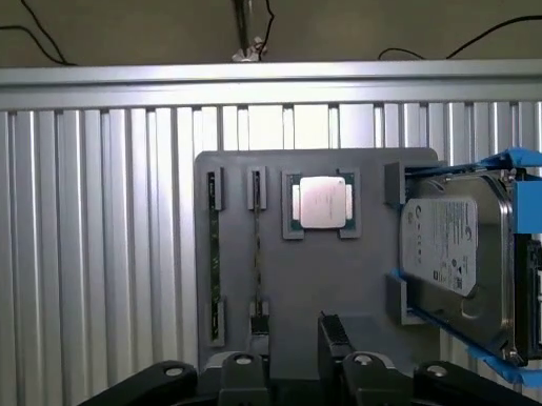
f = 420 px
In camera coordinates, the spot at (124, 305) has a depth of 13.9 inches.
The actual distance between the spot at (124, 305) and the spot at (476, 242) is close to 10.9 inches.
The distance of the spot at (13, 43) from the spot at (514, 335) is about 53.6 inches.
Looking at the spot at (435, 358) and the spot at (13, 43), the one further back is the spot at (13, 43).
Looking at the spot at (249, 215) and the spot at (476, 242), the camera sits closer to the spot at (476, 242).
The camera is separated from the spot at (482, 43) by 46.7 inches.
The spot at (514, 335) lies at roughly 8.2 inches from the camera.
